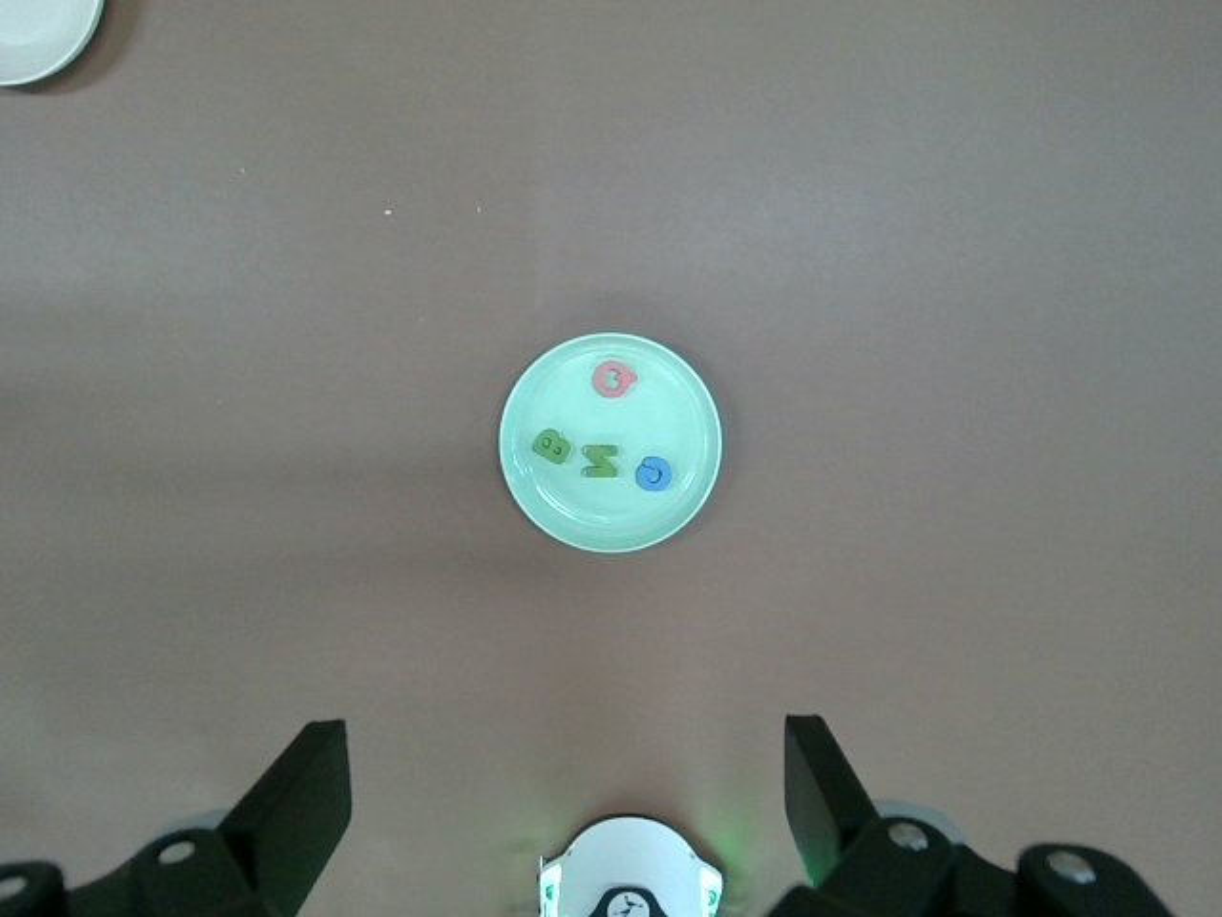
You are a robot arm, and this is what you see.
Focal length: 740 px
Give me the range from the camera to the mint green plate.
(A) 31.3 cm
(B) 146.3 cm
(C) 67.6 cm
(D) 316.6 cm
(C)
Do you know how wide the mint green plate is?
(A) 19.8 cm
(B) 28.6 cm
(A)
